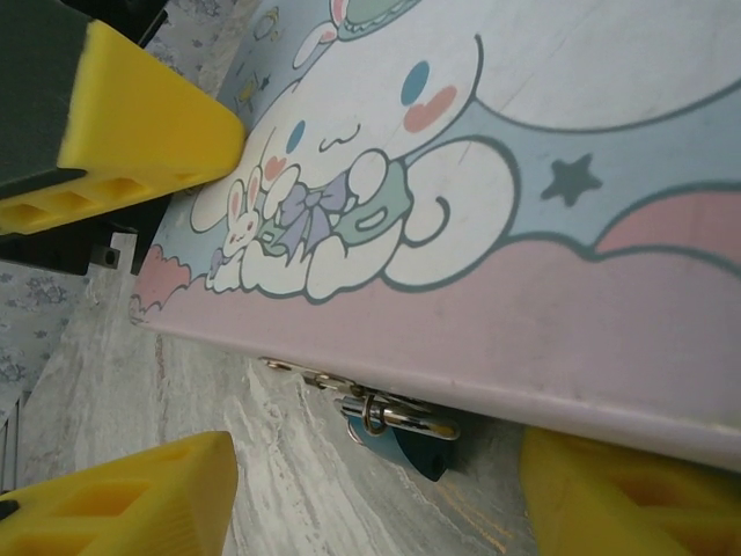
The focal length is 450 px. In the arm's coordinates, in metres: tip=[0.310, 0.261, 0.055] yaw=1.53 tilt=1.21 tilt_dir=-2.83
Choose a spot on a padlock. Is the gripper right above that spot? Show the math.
Padlock: pixel (400, 447)
Going straight down, the gripper lands at: (480, 479)
Gap right in the image: about -0.007 m
Gap up in the image: about 0.005 m
Image right, in the arm's axes = (cos(yaw), sin(yaw)) = (cos(1.53), sin(1.53)) = (0.041, 0.999)
Image up, in the arm's axes = (-sin(yaw), cos(yaw)) = (-0.999, 0.041)
Move = gap right * image right + gap up * image up = -0.007 * (0.041, 0.999) + 0.005 * (-0.999, 0.041) = (-0.005, -0.007) m
Target = tip + move = (0.310, 0.261) + (-0.005, -0.007) = (0.305, 0.254) m
Distance to move = sqrt((-0.005)^2 + (-0.007)^2) = 0.009 m
Lined up (within 0.02 m)? 0.009 < 0.02, so yes
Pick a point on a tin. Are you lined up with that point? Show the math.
Tin: pixel (522, 173)
Going straight down, the gripper lands at: (480, 479)
Gap right in the image: about 0.056 m
Gap up in the image: about 0.010 m
Image right, in the arm's axes = (cos(yaw), sin(yaw)) = (cos(1.53), sin(1.53)) = (0.041, 0.999)
Image up, in the arm's axes = (-sin(yaw), cos(yaw)) = (-0.999, 0.041)
Move = gap right * image right + gap up * image up = 0.056 * (0.041, 0.999) + 0.010 * (-0.999, 0.041) = (-0.008, 0.056) m
Target = tip + move = (0.310, 0.261) + (-0.008, 0.056) = (0.302, 0.317) m
Distance to move = sqrt((-0.008)^2 + 0.056^2) = 0.057 m
Lined up (within 0.02 m)? 0.057 >= 0.02, so no
